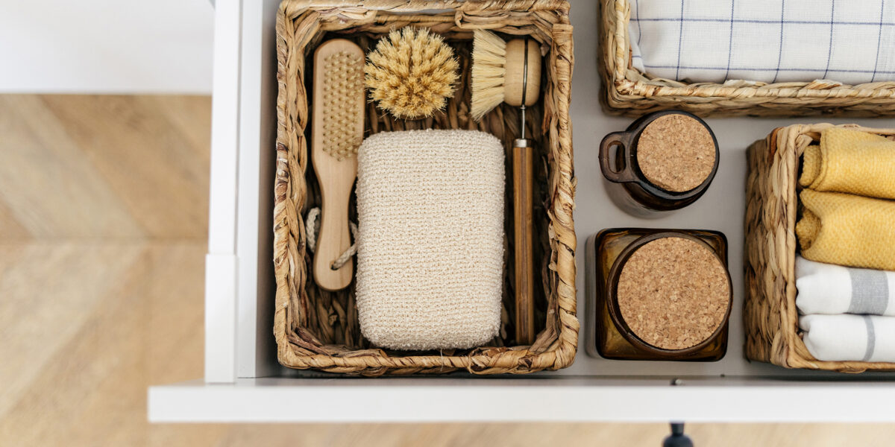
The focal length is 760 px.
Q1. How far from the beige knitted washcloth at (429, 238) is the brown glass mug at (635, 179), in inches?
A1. 5.9 in

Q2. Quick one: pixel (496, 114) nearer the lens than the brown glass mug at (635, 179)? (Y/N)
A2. N

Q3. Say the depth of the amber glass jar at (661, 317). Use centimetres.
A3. 51.2 cm

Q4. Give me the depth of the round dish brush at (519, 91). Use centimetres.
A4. 58.4 cm

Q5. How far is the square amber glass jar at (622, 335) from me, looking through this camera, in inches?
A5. 20.8 in

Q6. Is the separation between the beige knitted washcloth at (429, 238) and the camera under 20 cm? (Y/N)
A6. N

